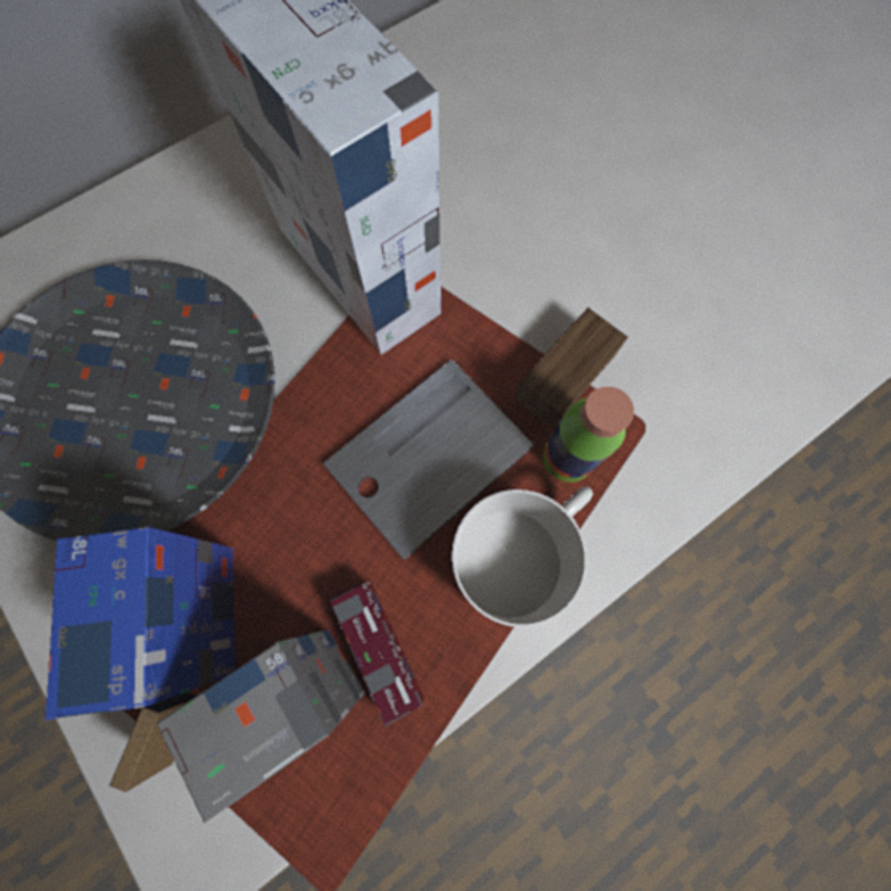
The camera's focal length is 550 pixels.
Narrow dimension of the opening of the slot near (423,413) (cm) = 2.1
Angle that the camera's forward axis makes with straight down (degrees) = 16
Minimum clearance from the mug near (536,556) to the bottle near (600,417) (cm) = 1.3
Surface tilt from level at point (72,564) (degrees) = 0
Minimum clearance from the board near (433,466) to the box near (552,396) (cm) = 1.9
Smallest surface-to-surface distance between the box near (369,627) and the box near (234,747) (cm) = 0.9
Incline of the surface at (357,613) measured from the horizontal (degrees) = 0
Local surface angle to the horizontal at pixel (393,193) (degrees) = 90
